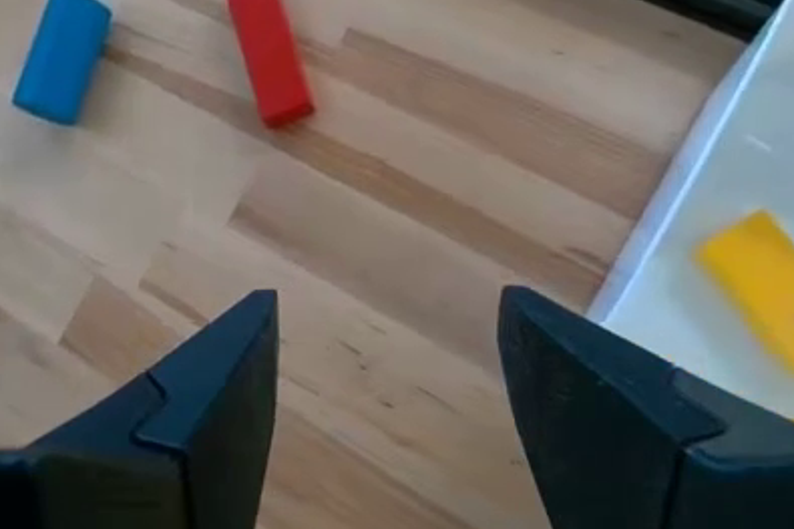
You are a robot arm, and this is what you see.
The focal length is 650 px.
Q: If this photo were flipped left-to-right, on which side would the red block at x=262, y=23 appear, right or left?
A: right
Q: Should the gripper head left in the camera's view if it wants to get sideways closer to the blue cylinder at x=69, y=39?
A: yes
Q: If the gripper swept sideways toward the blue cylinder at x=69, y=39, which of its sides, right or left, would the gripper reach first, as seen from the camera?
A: right
